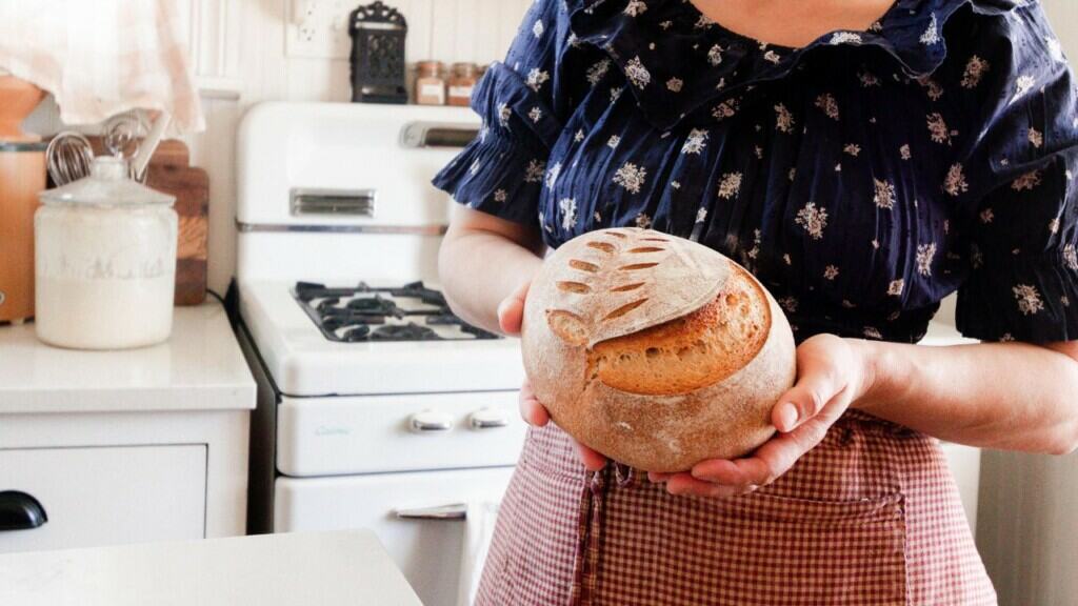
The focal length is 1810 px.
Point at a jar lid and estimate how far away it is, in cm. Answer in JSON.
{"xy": [105, 187], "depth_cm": 242.1}
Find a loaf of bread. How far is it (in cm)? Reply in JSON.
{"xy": [656, 348], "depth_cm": 137.4}
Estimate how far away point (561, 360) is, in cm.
139.0
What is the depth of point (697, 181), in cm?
148.8
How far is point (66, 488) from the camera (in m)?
2.23
